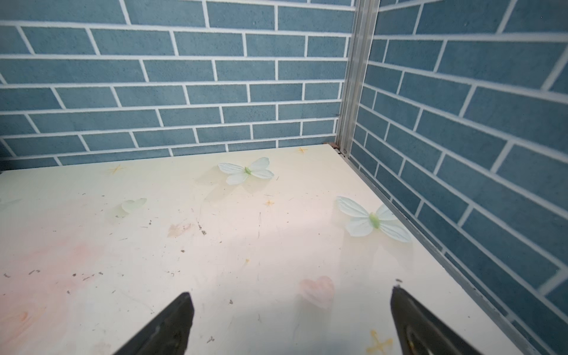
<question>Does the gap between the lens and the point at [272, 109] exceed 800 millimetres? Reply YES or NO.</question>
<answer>NO</answer>
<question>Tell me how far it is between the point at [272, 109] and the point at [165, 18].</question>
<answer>232 millimetres</answer>
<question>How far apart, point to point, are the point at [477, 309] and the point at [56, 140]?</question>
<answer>689 millimetres</answer>
